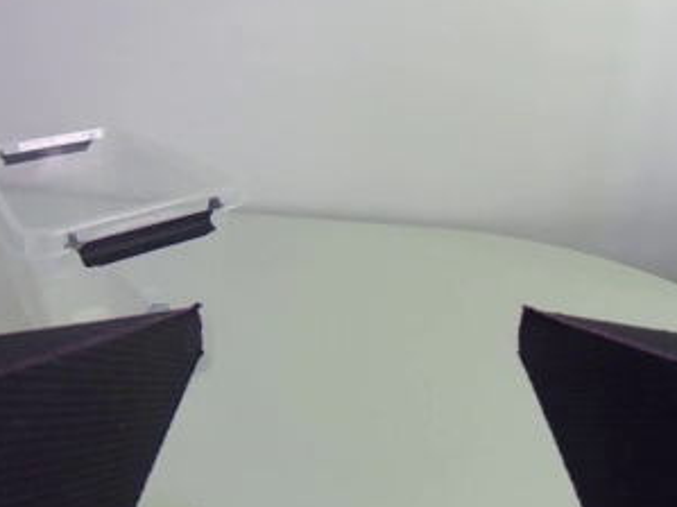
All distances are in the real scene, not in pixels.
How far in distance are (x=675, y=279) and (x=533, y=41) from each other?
21.77 inches

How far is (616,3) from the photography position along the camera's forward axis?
2.129ft

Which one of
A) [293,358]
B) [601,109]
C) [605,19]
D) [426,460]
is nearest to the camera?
[426,460]

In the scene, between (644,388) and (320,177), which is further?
(320,177)

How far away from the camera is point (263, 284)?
0.612 metres

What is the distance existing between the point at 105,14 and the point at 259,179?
377 millimetres

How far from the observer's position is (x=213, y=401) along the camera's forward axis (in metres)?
0.423

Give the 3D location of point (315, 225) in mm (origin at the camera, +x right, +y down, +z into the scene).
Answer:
(-34, -43, 784)

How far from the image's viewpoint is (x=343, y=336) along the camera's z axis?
0.524 meters

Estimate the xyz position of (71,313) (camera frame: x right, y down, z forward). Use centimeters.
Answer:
(-19.3, 4.8, 33.8)

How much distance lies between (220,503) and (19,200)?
39.0cm

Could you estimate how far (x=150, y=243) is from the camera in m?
0.340

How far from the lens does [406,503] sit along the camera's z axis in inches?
13.28

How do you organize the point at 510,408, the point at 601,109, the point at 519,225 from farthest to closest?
the point at 519,225 → the point at 601,109 → the point at 510,408

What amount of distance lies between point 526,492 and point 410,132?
563 mm

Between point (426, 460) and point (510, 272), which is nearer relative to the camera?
point (426, 460)

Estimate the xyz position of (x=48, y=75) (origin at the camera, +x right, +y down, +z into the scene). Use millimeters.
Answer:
(-508, -290, 752)

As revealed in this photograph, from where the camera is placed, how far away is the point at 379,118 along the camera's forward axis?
2.488 feet

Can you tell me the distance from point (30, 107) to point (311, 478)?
795mm

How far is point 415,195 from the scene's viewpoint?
0.810 m

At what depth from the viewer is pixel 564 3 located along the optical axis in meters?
0.659

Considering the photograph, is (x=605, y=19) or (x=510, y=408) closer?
(x=510, y=408)
